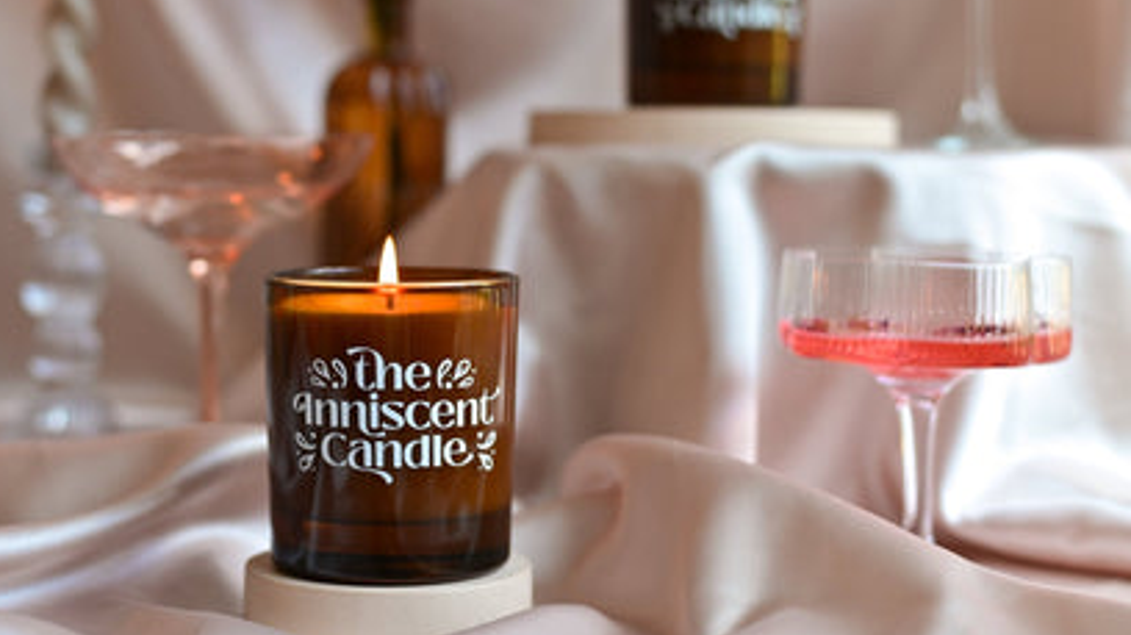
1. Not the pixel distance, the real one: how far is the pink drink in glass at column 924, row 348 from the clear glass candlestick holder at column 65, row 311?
417 mm
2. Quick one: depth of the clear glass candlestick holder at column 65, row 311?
1194 mm
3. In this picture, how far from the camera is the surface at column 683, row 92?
1117 mm
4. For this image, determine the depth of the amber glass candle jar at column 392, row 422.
858 mm
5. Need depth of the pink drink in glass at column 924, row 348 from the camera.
927 mm
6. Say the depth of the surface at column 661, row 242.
1060 mm
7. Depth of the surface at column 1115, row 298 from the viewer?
1038 mm
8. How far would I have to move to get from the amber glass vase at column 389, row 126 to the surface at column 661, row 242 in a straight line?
214 mm
